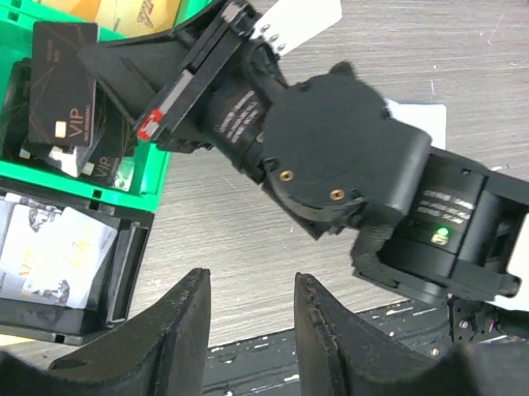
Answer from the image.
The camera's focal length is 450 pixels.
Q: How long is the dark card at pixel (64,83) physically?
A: 8.5 centimetres
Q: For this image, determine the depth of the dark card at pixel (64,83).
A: 31.5 centimetres
